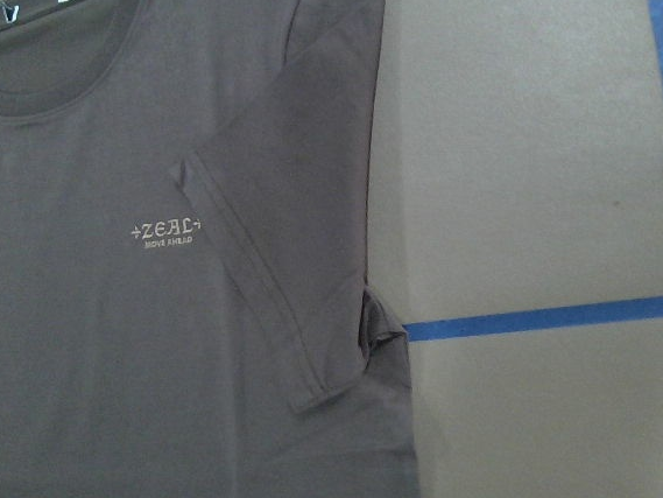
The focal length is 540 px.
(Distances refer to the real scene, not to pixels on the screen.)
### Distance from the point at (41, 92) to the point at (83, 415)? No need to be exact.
23 centimetres.

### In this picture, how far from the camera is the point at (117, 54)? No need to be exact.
38 centimetres.

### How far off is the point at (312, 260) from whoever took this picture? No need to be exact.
31 centimetres.

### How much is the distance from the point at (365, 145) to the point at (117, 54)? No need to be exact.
20 centimetres.

